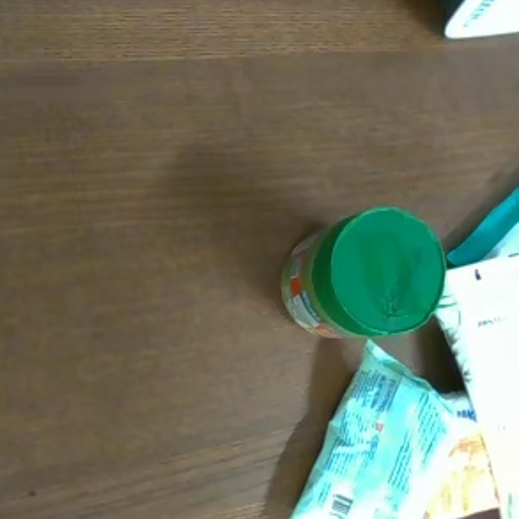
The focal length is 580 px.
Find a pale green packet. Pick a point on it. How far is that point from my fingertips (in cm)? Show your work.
Where the fingertips would meet: pixel (238, 511), depth ≈ 9.5 cm
Pale green packet: pixel (374, 477), depth ≈ 34.1 cm
Ahead = object depth - fingertip depth = 34.1 - 9.5 = 24.6 cm
Right of the fingertips ≈ 7.8 cm
Down from the fingertips ≈ 6.7 cm
Distance = √(ahead² + right² + down²) = √(24.6² + 7.8² + 6.7²) = 26.7 cm
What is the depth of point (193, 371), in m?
0.354
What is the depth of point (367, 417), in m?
0.345
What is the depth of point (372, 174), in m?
0.393
